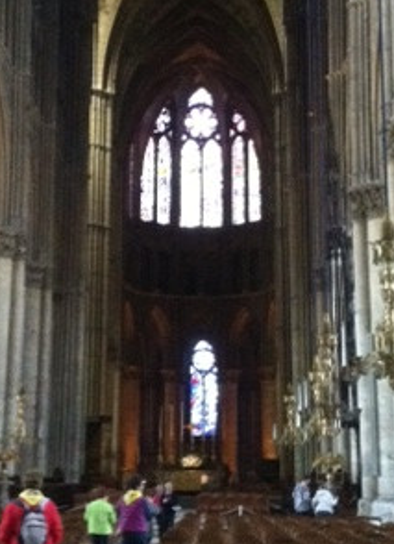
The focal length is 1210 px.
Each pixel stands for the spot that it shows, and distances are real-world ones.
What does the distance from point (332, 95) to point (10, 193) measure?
11658mm

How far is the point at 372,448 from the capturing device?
33.7m

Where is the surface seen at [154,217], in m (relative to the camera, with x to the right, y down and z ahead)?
(-2.70, -3.47, 77.02)

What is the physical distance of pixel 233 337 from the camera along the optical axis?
76.1 m

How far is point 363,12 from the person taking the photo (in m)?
34.7

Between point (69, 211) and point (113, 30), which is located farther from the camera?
point (113, 30)

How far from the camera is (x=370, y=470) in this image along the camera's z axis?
33685 millimetres

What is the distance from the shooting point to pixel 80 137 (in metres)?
54.8

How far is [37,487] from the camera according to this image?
42.0 ft

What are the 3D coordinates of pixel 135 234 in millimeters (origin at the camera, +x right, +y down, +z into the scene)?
(-3814, -2373, 75755)

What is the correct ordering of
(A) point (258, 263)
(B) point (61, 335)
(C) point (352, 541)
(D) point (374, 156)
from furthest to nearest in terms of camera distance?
(A) point (258, 263)
(B) point (61, 335)
(D) point (374, 156)
(C) point (352, 541)

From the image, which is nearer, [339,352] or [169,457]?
[339,352]

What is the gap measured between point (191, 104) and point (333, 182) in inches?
1325

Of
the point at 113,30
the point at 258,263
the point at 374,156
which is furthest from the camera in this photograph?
the point at 258,263

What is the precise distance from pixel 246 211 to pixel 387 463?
154 ft

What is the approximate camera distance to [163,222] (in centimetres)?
7700

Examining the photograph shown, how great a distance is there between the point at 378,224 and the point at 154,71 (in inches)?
1744

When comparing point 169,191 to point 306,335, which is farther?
point 169,191

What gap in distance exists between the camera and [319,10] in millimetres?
48748

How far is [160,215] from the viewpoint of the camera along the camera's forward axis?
77.3 metres

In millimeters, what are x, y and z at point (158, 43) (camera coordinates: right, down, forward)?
(-2331, -13731, 72270)

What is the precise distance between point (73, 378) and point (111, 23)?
70.4 feet

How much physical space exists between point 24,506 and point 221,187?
2602 inches
